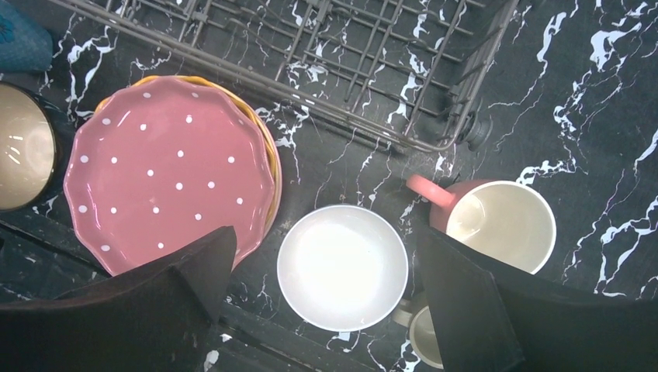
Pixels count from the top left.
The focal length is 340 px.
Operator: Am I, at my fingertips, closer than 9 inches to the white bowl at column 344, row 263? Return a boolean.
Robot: true
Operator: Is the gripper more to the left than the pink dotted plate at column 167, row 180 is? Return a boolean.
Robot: false
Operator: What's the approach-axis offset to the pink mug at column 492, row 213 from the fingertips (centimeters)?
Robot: 11.4 centimeters from the fingertips.
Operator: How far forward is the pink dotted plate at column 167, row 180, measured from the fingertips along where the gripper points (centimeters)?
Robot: 13.3 centimeters or so.
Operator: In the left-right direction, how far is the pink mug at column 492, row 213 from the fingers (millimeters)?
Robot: About 167 millimeters to the right.
